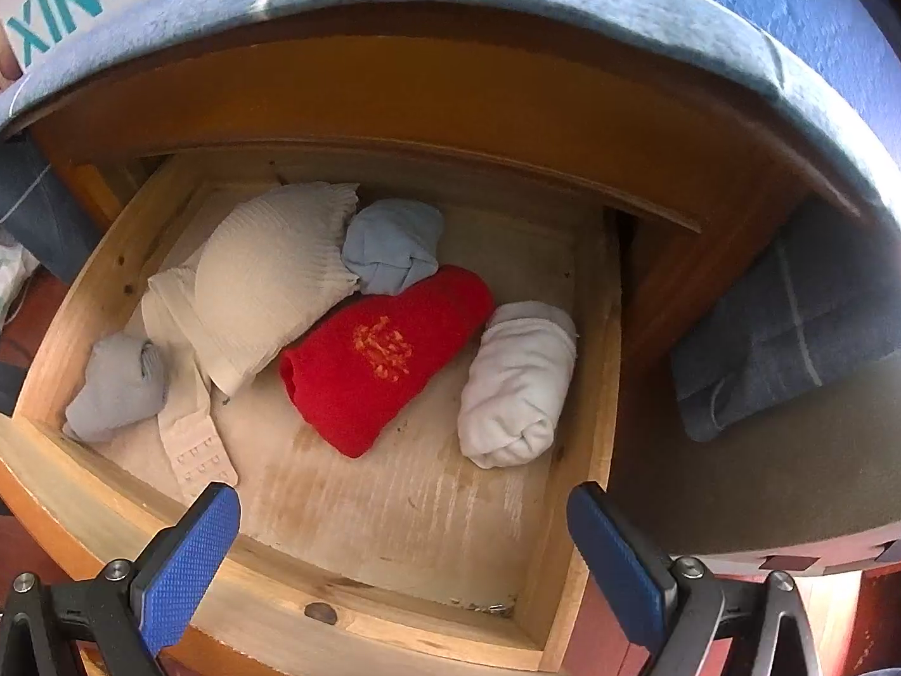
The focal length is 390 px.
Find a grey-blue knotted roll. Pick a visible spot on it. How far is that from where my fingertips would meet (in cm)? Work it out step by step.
Where the fingertips would meet: at (408, 482), depth ≈ 12.9 cm
Grey-blue knotted roll: at (394, 245), depth ≈ 20.8 cm
Ahead = object depth - fingertip depth = 20.8 - 12.9 = 7.9 cm
Right of the fingertips ≈ -0.7 cm
Down from the fingertips ≈ -10.7 cm
Distance = sqrt(ahead^2 + right^2 + down^2) = sqrt(7.9^2 + (-0.7)^2 + (-10.7)^2) = 13.3 cm
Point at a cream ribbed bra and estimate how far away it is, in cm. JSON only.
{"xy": [266, 283], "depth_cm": 20.5}
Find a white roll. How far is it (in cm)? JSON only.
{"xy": [517, 385], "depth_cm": 17.6}
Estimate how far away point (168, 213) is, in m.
0.279
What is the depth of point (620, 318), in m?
0.179
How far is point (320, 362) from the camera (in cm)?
18.9
